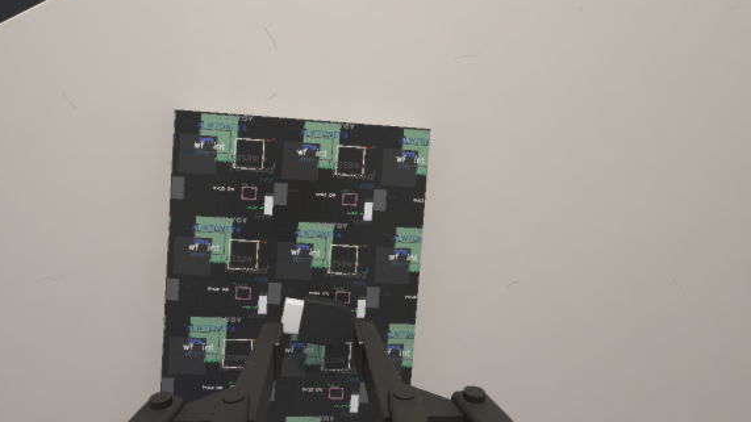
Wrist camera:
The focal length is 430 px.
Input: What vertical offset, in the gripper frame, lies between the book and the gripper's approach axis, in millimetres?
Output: up by 10 mm
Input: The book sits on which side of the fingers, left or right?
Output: left
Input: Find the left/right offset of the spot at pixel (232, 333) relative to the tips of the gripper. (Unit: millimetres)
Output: left by 51 mm
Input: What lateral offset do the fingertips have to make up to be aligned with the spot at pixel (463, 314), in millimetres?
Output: right by 96 mm
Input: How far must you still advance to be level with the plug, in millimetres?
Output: around 108 mm
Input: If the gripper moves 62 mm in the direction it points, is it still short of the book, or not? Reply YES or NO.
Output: YES
